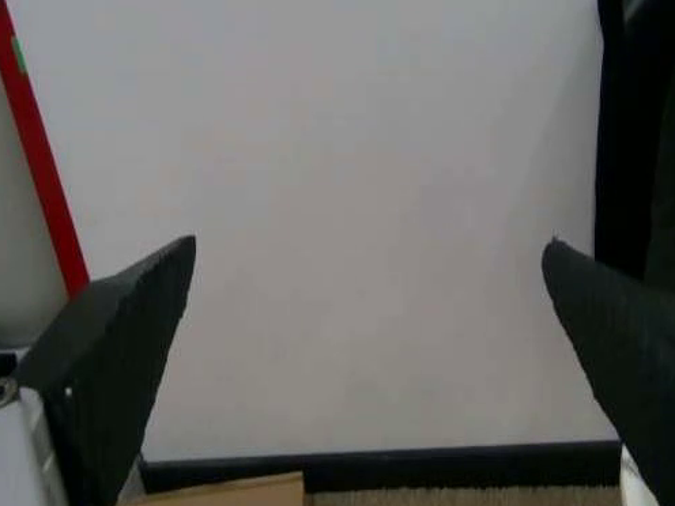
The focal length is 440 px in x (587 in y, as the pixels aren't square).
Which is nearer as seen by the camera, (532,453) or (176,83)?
(176,83)

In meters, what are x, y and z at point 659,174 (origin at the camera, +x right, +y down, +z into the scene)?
(0.312, -0.057, 0.428)

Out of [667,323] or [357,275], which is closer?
[667,323]

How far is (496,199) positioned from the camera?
0.49 m

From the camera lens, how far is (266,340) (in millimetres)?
583

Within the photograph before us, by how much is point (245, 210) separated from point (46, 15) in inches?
10.63

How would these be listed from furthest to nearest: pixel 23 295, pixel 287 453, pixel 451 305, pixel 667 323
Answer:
pixel 23 295 → pixel 287 453 → pixel 451 305 → pixel 667 323

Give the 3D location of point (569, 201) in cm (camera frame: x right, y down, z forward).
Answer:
(25.5, -4.2, 48.5)

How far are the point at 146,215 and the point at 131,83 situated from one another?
120 millimetres

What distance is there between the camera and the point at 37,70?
501 mm

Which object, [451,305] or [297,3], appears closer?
[297,3]

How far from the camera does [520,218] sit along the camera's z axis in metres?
0.50

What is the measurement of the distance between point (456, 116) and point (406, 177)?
7.2 cm

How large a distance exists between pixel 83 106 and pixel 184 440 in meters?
0.37

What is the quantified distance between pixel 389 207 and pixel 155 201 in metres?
0.28

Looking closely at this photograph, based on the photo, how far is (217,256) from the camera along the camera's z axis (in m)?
0.55

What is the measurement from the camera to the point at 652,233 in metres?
0.45

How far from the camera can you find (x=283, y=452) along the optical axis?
2.102 ft

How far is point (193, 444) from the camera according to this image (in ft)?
2.15

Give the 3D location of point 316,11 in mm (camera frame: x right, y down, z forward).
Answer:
(-21, -185, 452)

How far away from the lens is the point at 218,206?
530mm

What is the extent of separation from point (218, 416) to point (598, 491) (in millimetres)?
523

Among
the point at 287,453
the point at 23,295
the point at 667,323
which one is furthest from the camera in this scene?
the point at 23,295
